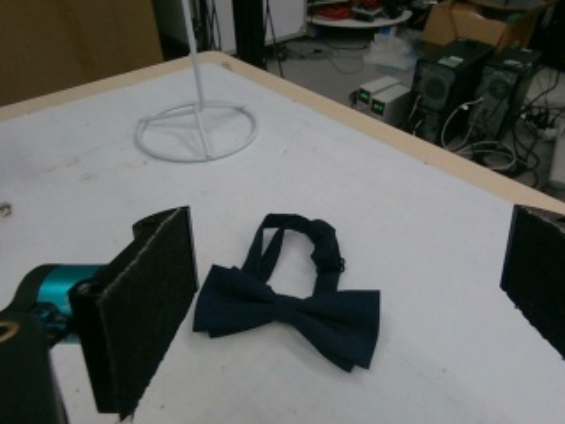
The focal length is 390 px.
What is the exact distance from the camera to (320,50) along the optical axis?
2.66m

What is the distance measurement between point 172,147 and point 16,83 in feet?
5.30

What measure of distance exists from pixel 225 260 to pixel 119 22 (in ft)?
5.97

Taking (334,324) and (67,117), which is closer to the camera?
(334,324)

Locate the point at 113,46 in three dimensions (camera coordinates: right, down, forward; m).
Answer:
(-0.759, -0.747, 1.780)

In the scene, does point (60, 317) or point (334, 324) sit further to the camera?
point (334, 324)

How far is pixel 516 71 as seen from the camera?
4.603ft

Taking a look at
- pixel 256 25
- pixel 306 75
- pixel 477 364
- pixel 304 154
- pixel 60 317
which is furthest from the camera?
pixel 306 75

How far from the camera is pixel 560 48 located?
2.15m

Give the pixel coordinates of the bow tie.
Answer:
(292, 310)

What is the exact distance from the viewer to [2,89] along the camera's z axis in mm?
1621

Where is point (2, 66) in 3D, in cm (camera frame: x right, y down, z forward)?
(-110.1, -57.6, 158.4)

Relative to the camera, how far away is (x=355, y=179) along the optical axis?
0.38 meters

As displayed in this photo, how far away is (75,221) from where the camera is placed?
339mm

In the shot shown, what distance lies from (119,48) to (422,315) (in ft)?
6.35

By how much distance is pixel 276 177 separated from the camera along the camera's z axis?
15.04 inches

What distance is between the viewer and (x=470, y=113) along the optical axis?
61.72 inches

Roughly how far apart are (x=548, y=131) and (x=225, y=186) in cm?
181.8
